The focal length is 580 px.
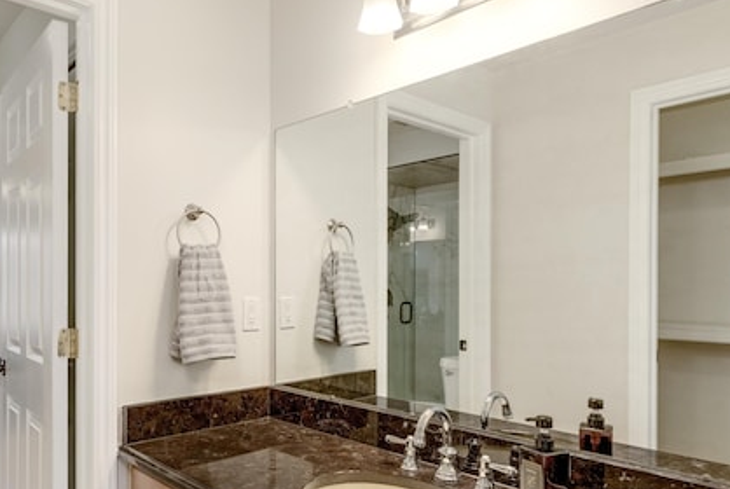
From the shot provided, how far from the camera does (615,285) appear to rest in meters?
1.31

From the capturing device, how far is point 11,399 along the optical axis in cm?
193

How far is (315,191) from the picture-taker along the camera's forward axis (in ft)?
6.39

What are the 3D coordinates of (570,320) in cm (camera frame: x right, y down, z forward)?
(46, 18, 139)

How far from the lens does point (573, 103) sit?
141 cm

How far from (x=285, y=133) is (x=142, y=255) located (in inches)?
25.9

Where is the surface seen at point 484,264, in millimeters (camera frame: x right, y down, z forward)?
(300, 55, 1545)

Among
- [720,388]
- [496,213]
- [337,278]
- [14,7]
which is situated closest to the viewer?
[720,388]

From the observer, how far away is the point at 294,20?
198 centimetres

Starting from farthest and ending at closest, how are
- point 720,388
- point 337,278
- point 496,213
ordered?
point 337,278
point 496,213
point 720,388

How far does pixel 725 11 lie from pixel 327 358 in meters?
1.33

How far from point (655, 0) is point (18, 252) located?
6.37 feet

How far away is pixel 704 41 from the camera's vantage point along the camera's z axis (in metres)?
1.23

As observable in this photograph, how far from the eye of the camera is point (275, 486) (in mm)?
1289

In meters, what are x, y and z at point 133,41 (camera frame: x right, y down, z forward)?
(-0.69, -0.60, 1.67)

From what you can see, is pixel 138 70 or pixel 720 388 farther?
pixel 138 70

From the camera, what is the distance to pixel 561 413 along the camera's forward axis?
1.38m

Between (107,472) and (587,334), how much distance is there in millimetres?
1315

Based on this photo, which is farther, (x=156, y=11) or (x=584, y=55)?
(x=156, y=11)

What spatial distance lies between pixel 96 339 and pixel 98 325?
0.04 meters

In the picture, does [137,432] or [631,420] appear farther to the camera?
[137,432]

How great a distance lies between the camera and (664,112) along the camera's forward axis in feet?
4.17

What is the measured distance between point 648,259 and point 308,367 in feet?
3.53
